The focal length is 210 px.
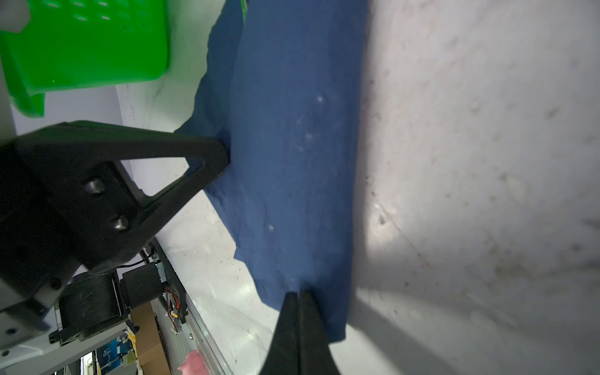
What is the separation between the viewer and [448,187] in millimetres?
57

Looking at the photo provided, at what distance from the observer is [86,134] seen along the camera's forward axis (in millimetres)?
100

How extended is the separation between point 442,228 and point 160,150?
12.5 cm

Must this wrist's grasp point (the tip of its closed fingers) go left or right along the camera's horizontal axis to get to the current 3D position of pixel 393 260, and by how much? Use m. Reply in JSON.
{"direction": "right", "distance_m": 0.035}

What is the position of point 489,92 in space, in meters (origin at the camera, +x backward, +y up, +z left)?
(-0.048, 0.019, -0.044)

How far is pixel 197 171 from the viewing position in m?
0.12

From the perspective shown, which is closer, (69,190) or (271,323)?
(69,190)

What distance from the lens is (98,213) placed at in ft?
0.34

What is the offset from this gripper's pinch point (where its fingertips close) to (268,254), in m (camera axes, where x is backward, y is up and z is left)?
(-0.023, 0.012, 0.014)

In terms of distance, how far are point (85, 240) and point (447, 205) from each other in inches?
5.92

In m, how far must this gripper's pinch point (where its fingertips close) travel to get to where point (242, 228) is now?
0.06

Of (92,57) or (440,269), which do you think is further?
(92,57)

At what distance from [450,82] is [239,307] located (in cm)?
20.0

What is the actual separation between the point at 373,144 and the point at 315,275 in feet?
0.19

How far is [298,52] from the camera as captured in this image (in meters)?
0.07

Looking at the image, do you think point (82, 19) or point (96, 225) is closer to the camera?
point (96, 225)

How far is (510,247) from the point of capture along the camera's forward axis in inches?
2.02

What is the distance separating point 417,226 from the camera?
2.58 inches

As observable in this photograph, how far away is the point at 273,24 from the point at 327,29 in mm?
21

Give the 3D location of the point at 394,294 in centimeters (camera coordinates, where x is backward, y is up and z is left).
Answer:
(-7.5, -3.8, -3.5)

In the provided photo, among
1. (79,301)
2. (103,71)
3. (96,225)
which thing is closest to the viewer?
(96,225)

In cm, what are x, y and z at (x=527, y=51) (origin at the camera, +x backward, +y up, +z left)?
(-4.3, 2.5, -4.8)

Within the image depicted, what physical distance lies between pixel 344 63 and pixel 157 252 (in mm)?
481

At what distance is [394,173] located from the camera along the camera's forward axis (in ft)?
0.22

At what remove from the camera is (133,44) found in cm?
16.4

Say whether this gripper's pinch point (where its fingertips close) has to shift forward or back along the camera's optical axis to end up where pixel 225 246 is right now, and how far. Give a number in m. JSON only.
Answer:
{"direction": "forward", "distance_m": 0.086}

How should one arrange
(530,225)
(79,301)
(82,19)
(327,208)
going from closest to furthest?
(530,225), (327,208), (82,19), (79,301)
